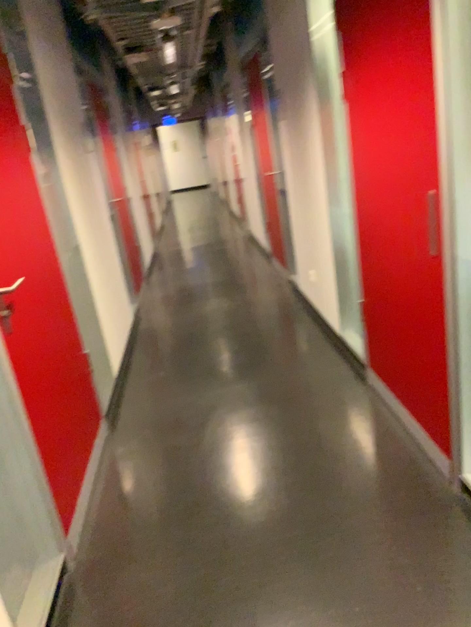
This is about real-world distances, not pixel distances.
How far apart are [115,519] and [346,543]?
950 mm

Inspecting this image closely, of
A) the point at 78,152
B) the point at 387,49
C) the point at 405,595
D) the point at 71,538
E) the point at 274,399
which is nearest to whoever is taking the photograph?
the point at 405,595

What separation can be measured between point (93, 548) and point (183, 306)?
120 inches

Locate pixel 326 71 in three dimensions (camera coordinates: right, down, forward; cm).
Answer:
(43, -112, 248)

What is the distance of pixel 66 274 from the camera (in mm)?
3070

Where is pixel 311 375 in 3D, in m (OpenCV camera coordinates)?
(0.47, 0.41, 3.19)

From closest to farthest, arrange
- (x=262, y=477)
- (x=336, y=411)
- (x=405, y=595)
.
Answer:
(x=405, y=595) → (x=262, y=477) → (x=336, y=411)

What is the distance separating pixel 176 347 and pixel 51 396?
181cm

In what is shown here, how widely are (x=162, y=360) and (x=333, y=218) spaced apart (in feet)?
5.23

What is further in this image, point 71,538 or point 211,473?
point 211,473

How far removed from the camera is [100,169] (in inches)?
188

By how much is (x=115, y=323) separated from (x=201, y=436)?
1.71m

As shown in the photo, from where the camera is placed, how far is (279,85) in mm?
3521

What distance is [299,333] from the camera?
12.6 feet

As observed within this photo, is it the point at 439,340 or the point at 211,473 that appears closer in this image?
the point at 439,340

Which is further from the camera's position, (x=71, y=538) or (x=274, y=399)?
(x=274, y=399)

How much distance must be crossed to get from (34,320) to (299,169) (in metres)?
2.11

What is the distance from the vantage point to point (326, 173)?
3.10 metres

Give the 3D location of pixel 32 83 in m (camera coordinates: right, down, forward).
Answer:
(-1.12, -1.24, 2.91)

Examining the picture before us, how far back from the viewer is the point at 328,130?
9.41 feet

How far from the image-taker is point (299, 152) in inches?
136

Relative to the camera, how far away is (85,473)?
2.53 m

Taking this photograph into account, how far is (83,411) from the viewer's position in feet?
8.75
